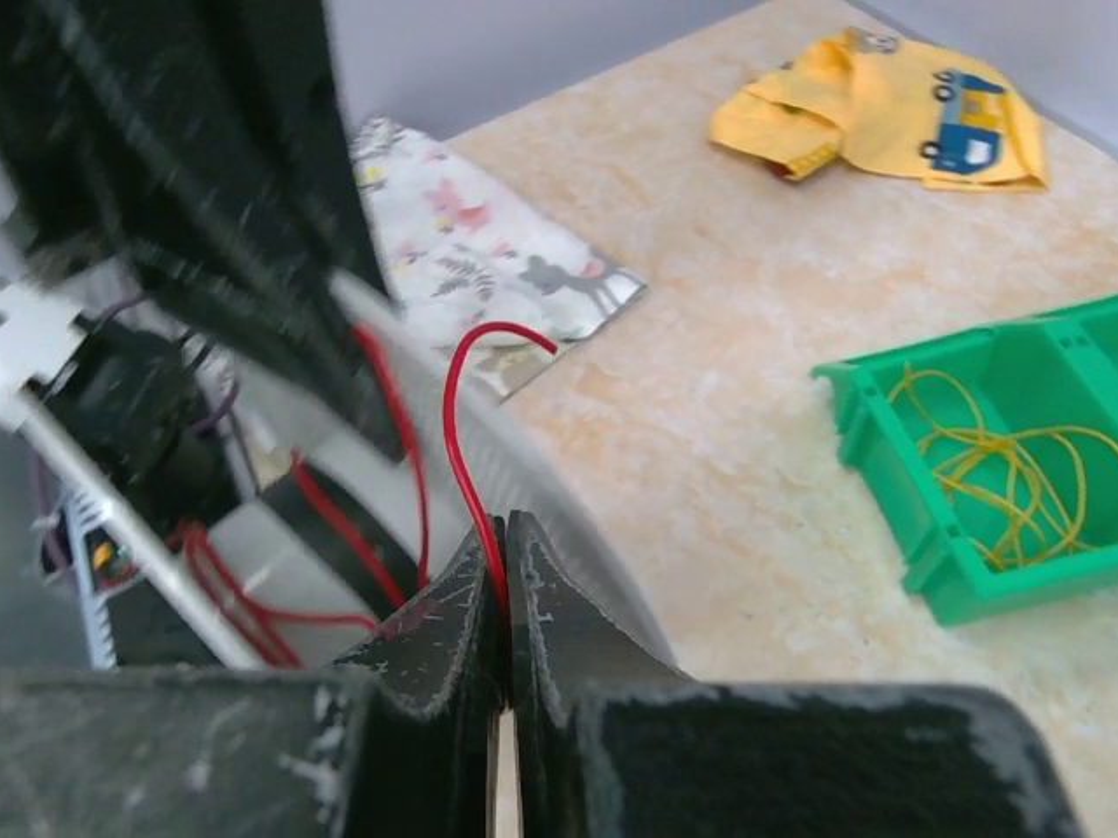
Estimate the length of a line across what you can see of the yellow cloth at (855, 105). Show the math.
True span ~ 24.6 cm
Endpoints: (732, 98), (1036, 116)
Span in pixels = sqrt((1036 - 732)**2 + (116 - 98)**2) = 305 px
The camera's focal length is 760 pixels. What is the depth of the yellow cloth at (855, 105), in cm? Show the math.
Distance from the camera = focal length * true span / span in pixels = 760 * 24.6 / 305 = 61.3 cm
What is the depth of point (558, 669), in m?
0.07
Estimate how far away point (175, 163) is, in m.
0.14
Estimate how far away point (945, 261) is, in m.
0.56
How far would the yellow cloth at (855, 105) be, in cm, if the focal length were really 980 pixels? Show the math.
Distance from the camera = focal length * true span / span in pixels = 980 * 24.6 / 305 = 79.0 cm
